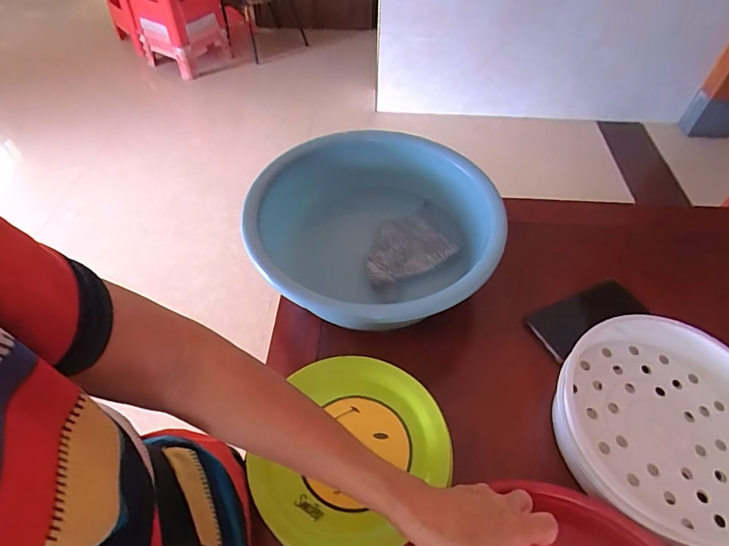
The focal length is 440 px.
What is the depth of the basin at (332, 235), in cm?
57.0
